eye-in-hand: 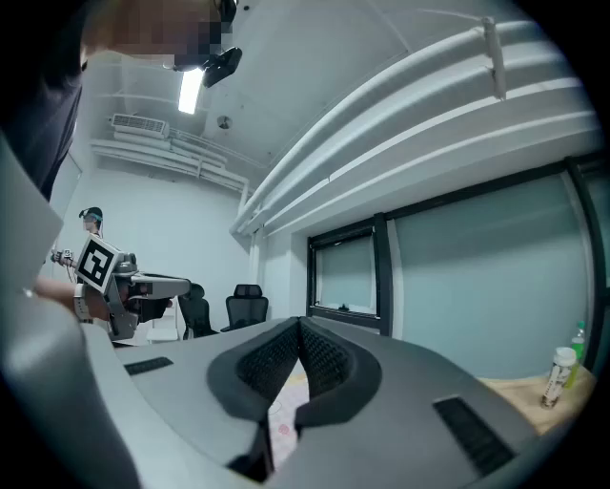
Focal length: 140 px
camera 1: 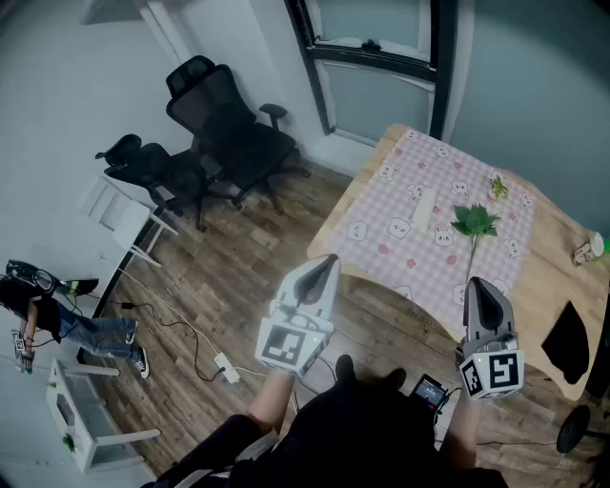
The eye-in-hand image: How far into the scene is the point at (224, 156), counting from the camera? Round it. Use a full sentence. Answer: From the lens, the point at (224, 156) is about 7 ft away.
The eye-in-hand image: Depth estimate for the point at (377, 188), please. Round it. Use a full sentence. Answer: The point at (377, 188) appears at a camera distance of 3 ft.
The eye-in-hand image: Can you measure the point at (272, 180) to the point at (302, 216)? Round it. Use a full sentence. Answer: The segment joining the point at (272, 180) and the point at (302, 216) has a length of 2 ft.
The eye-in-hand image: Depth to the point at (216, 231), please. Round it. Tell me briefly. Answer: The point at (216, 231) is at a depth of 7 ft.
